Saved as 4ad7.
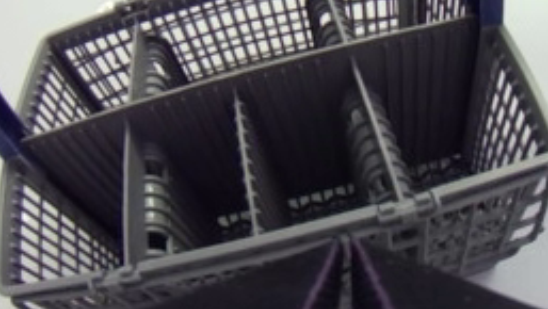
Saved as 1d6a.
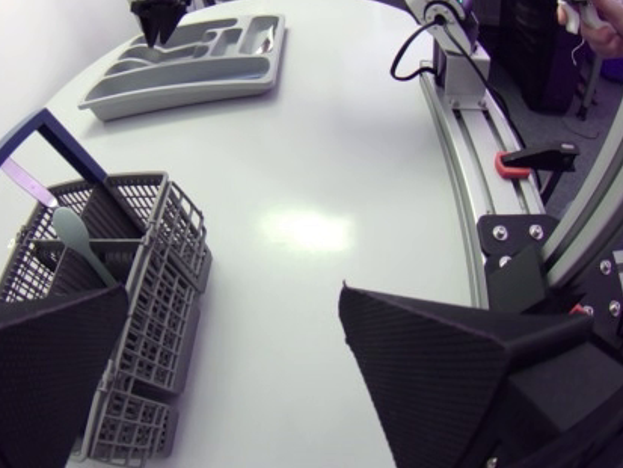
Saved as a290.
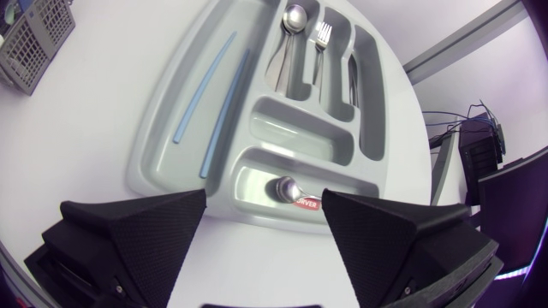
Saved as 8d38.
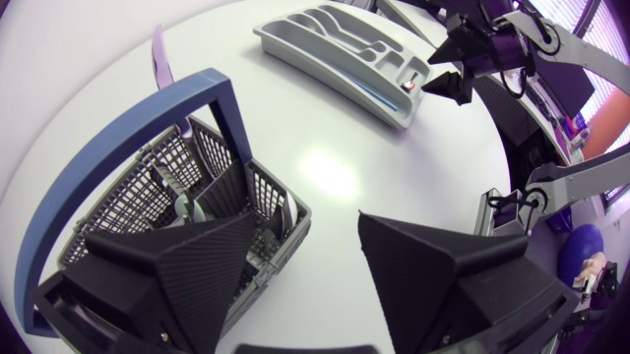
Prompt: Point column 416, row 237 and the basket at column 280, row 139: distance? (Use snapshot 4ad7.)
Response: 0.082 metres or so.

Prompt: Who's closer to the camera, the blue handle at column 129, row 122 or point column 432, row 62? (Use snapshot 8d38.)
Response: That would be the blue handle at column 129, row 122.

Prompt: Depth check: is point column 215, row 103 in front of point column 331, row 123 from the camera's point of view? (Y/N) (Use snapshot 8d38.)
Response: Y

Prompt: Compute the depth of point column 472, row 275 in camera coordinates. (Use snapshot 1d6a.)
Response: Point column 472, row 275 sits about 0.283 metres away.

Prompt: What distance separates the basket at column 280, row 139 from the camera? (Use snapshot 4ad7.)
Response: Its depth is about 0.224 metres.

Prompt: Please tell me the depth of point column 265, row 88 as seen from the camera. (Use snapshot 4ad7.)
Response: It's roughly 0.201 metres from the lens.

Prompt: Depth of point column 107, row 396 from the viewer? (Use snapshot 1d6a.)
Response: Point column 107, row 396 sits about 0.155 metres away.

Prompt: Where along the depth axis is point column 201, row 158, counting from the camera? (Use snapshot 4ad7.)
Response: Point column 201, row 158 sits about 0.229 metres away.

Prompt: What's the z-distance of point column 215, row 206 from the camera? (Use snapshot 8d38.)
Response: Depth: 0.185 metres.

